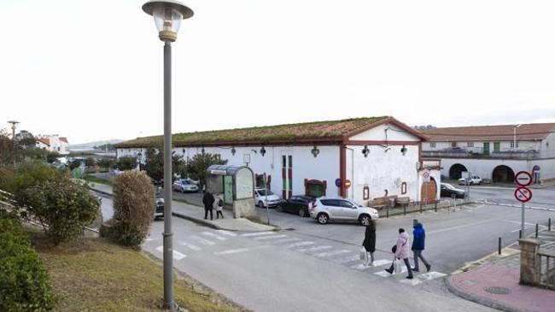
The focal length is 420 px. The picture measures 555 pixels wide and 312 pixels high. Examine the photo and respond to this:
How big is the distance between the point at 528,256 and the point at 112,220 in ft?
37.1

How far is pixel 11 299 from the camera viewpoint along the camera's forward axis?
4180mm

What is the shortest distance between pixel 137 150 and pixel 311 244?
44.8 metres

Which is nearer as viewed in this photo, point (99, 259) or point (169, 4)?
point (169, 4)

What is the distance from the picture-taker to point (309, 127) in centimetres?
3209

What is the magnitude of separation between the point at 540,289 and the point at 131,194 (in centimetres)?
1093

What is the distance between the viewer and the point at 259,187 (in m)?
32.7

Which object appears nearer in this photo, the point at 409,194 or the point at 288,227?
the point at 288,227

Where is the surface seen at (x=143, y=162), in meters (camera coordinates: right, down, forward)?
(-11.13, 0.57, 34.81)

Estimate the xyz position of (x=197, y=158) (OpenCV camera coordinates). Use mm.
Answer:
(-6364, 204, 33312)

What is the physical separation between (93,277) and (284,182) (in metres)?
23.9

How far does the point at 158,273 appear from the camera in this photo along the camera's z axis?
30.6 feet

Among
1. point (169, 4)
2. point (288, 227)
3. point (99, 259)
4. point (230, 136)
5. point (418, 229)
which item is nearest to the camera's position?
point (169, 4)

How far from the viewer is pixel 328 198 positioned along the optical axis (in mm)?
22547

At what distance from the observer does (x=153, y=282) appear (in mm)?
8070

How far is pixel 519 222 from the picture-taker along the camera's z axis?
2288 centimetres

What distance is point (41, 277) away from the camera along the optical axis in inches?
179

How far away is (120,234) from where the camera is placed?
1155 cm

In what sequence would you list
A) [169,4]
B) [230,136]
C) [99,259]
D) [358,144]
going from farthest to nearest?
[230,136]
[358,144]
[99,259]
[169,4]

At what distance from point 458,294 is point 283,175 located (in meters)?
21.0

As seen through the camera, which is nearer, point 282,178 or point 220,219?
point 220,219

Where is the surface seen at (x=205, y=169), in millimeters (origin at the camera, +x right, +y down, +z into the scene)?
(-5719, 1083, 33125)

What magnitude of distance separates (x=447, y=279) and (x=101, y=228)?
10.0 metres
